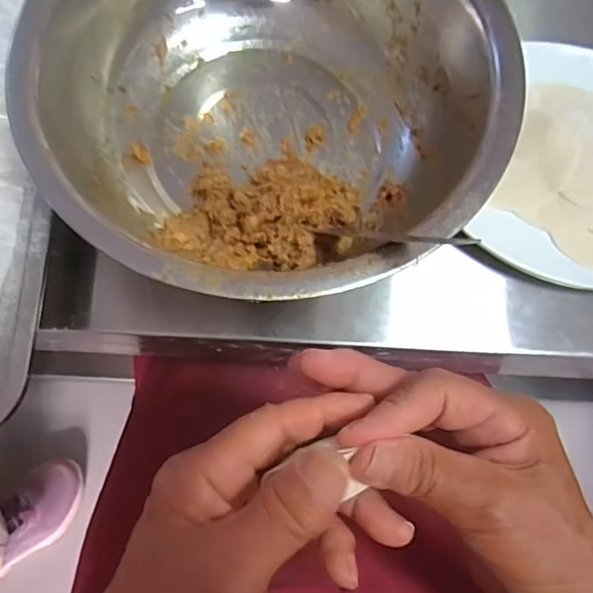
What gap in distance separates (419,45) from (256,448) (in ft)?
0.984

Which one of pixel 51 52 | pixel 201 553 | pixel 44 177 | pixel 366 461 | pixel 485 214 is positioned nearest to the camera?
pixel 201 553

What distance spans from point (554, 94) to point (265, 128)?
20.3 centimetres

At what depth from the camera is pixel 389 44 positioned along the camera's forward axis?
38.9cm

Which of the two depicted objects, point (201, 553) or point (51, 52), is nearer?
point (201, 553)

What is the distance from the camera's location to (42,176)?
0.903 feet

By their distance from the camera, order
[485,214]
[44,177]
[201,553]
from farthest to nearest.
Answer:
1. [485,214]
2. [44,177]
3. [201,553]

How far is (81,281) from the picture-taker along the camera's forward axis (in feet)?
1.258

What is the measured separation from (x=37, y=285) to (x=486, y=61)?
0.952 feet

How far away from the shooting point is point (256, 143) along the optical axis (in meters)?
0.380

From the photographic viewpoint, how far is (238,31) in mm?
401

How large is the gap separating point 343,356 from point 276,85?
24.5 cm

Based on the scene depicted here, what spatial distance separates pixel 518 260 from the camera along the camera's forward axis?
14.26 inches

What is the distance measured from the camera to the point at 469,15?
1.095 ft

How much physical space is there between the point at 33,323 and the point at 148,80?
0.665 ft

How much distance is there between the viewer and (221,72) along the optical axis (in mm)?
398

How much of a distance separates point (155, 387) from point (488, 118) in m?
0.323

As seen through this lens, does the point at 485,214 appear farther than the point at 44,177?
Yes

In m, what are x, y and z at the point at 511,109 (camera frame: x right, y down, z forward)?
(0.116, -0.103, 0.307)

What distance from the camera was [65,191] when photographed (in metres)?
0.270

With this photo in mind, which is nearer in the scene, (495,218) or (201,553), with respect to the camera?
(201,553)

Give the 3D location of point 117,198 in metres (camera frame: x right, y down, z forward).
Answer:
(-0.113, -0.061, 0.321)

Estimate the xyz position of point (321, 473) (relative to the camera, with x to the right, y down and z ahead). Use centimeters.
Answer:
(0.8, 6.2, 18.6)
